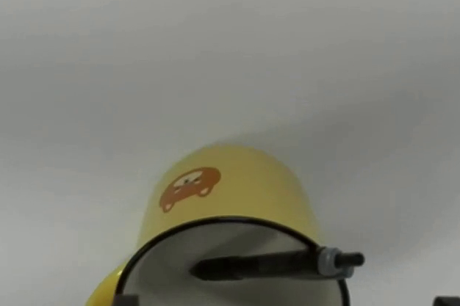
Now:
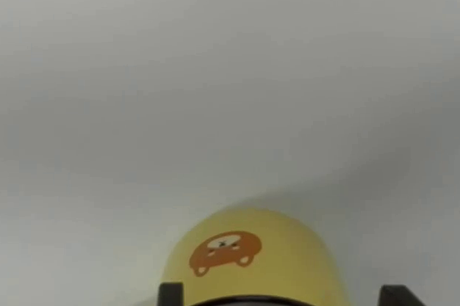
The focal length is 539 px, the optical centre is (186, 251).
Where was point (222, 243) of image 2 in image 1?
[186, 180]
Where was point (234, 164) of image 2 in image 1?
[200, 105]
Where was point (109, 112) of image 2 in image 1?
[81, 46]
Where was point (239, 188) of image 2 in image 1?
[204, 129]
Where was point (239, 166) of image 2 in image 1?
[204, 107]
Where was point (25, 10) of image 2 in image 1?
out of view
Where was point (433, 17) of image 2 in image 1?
out of view
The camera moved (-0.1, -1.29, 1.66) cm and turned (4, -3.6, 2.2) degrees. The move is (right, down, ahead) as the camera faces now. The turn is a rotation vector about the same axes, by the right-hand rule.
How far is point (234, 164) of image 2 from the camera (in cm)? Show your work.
In image 1: (200, 105)
Lens distortion: small
Without the rotation = (200, 105) rotated by (-4, 3.6, -2.2) degrees = (229, 143)
Parallax in y = 143 - 164 = -21 px
Pixels from centre = 143 - 251 = -108 px
Depth = (focal length * move down - pixels from centre * move ahead) / parallax = (539 * (-1.29) - (-108) * 1.66) / (-21) = (-695.31 - (-179.28)) / (-21) = -516.03 / (-21) = 24.6 cm
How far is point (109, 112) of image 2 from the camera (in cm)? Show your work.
In image 1: (81, 46)
Lens distortion: small
Without the rotation = (81, 46) rotated by (-4, 3.6, -2.2) degrees = (111, 93)
Parallax in y = 93 - 112 = -19 px
Pixels from centre = 93 - 251 = -158 px
Depth = (focal length * move down - pixels from centre * move ahead) / parallax = (539 * (-1.29) - (-158) * 1.66) / (-19) = (-695.31 - (-262.28)) / (-19) = -433.03 / (-19) = 22.8 cm
